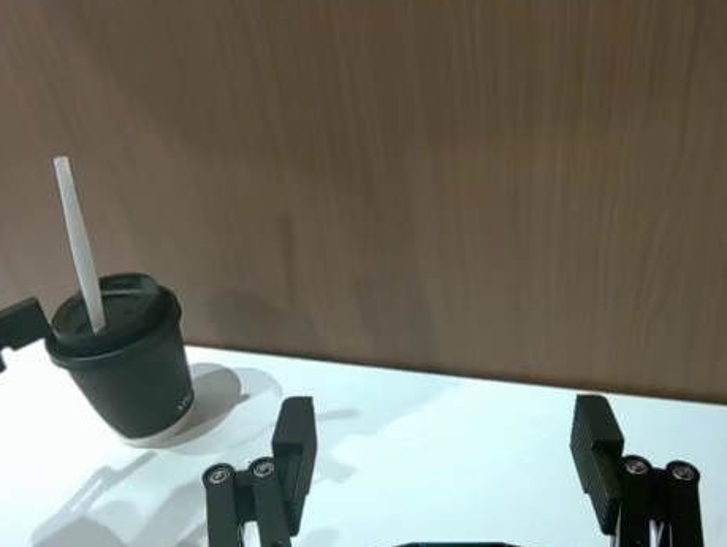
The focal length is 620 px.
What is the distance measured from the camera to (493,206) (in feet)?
1.299

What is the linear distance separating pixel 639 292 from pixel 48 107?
1.451ft

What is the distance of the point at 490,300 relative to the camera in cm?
43.6

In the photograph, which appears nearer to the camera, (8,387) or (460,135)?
(460,135)

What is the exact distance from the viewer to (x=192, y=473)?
1.431 ft

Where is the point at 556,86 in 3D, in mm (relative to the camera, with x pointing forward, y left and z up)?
(342, -108, 104)

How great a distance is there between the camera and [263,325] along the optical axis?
0.528 metres

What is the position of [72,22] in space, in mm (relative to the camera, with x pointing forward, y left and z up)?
(431, 195, 168)

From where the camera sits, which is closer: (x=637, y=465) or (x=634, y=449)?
(x=637, y=465)

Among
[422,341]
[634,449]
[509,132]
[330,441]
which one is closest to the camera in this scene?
[509,132]

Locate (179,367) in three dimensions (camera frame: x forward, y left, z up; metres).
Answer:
(0.456, 0.132, -0.067)

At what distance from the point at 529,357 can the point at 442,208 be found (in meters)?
0.134

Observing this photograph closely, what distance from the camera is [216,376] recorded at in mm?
523

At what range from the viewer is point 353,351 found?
50.9 cm

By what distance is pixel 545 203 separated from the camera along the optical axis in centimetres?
38.2

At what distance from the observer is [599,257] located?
389 millimetres

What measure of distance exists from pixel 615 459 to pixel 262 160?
34.0 cm

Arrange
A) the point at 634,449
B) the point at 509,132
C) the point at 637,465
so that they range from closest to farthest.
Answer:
the point at 637,465, the point at 509,132, the point at 634,449

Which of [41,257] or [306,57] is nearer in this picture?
[306,57]

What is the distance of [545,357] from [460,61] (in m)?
0.220

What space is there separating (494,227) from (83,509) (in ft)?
1.090

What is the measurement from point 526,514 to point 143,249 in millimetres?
363

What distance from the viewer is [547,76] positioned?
1.119 ft
